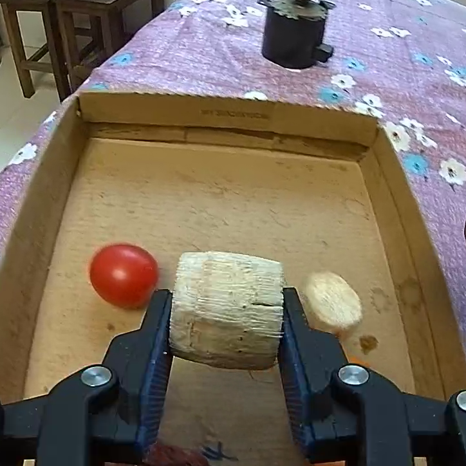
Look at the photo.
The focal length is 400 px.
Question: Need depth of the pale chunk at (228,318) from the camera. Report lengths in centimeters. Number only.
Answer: 9.8

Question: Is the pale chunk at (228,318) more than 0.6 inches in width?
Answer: Yes

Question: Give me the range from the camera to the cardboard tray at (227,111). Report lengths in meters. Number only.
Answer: 0.247

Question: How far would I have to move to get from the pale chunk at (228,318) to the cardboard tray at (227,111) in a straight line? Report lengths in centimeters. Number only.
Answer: 17.2

